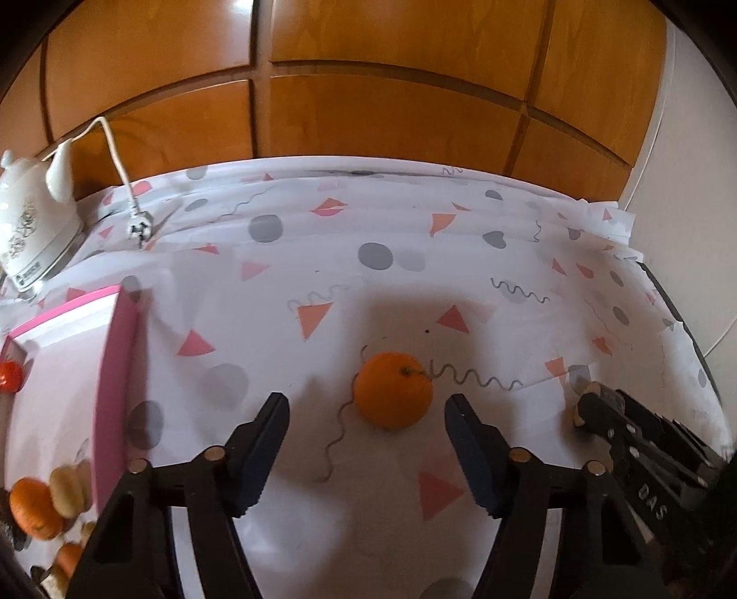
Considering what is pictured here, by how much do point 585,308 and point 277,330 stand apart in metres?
0.306

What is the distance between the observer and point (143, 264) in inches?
7.11

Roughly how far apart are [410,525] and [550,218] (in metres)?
0.447

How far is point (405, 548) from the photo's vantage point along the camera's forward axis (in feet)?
0.339

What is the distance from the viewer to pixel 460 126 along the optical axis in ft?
1.057

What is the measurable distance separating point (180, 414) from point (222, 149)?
342 millimetres

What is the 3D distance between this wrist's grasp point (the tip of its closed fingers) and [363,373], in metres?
0.015

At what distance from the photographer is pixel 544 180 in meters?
0.395

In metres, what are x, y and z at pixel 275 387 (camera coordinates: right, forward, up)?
(-0.052, 0.154, -0.038)

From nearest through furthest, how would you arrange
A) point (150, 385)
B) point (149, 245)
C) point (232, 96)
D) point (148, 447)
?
point (148, 447)
point (150, 385)
point (149, 245)
point (232, 96)

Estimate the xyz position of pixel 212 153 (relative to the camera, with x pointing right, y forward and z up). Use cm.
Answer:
(-21.0, 29.5, 22.9)

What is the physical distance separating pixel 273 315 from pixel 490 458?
161 millimetres

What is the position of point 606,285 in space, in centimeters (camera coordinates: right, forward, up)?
(32.9, 28.1, 4.8)

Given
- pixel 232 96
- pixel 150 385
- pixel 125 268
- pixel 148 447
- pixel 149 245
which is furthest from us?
pixel 232 96

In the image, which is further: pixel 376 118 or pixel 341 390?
pixel 376 118

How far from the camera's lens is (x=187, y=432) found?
0.123 m

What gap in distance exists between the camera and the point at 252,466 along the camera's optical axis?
72 mm

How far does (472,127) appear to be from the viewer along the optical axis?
1.062 ft

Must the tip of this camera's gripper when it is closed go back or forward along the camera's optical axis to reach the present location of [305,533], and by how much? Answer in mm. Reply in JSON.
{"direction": "back", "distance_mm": 27}

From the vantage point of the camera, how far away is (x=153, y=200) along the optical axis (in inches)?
10.66

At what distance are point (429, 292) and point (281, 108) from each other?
0.300m

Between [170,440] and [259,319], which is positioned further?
[259,319]

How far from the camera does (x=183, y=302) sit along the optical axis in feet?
0.586

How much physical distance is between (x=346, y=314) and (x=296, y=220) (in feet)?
0.336

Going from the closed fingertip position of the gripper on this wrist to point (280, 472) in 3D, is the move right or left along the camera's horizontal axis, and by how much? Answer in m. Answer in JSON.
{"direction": "left", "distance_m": 0.043}

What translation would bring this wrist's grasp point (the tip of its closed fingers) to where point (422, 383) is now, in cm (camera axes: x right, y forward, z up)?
(2.8, 0.6, 0.4)

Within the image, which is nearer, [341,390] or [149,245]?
[341,390]
